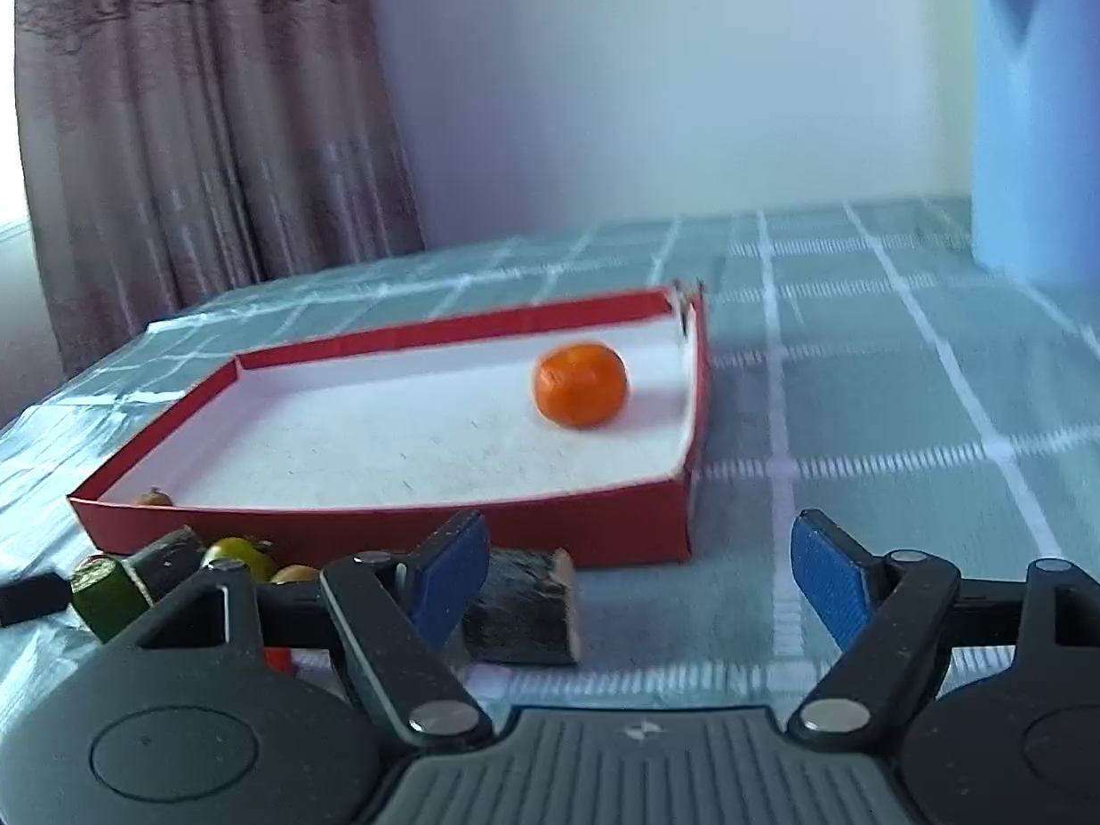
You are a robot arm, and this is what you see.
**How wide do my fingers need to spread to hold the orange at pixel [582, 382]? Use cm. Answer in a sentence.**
It's about 4.4 centimetres across.

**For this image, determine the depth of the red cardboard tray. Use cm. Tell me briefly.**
Maybe 33.2 centimetres.

